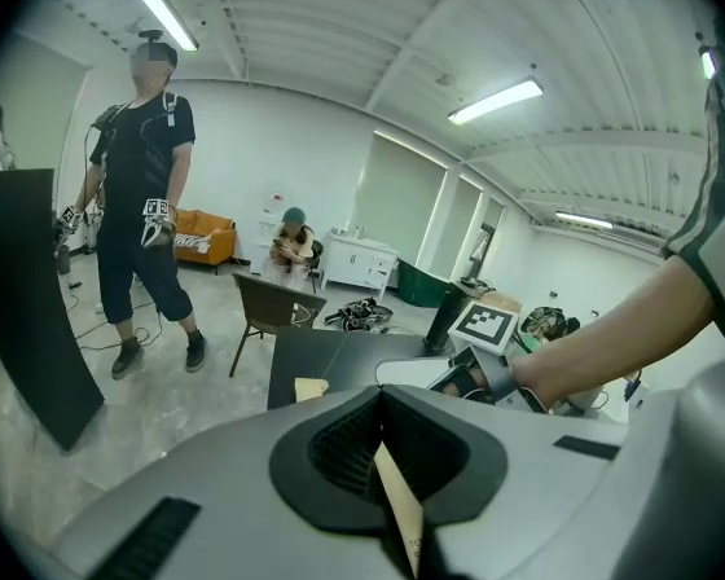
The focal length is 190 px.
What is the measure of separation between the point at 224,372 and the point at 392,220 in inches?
123.23

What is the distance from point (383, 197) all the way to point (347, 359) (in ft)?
10.462

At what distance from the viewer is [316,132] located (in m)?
2.364

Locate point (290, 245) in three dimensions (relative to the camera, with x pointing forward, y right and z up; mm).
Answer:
(1806, -690, 428)

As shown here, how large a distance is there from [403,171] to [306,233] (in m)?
2.210

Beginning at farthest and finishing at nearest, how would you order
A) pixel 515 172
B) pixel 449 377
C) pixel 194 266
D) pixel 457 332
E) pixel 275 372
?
1. pixel 515 172
2. pixel 194 266
3. pixel 275 372
4. pixel 457 332
5. pixel 449 377

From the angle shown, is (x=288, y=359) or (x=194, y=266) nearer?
(x=288, y=359)

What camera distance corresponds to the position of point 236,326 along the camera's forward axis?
1458 mm

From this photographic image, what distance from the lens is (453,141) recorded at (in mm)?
2633

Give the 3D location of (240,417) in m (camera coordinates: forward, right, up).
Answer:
(0.821, -0.639, -0.654)

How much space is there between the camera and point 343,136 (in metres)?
2.486

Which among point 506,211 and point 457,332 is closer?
point 457,332

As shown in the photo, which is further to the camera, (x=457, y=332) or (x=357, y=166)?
(x=357, y=166)

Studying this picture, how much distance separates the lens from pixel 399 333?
214.8 centimetres

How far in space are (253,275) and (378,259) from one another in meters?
1.808

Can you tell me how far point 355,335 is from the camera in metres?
0.462

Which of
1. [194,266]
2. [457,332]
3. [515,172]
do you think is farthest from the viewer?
[515,172]

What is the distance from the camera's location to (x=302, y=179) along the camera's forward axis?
8.428ft

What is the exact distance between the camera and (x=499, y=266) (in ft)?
13.568

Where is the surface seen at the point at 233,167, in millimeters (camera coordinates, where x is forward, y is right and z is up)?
(2220, -1816, 1699)

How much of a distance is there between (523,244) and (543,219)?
0.841 metres

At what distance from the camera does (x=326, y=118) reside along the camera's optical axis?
2312 millimetres

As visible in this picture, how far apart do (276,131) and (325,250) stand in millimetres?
1910
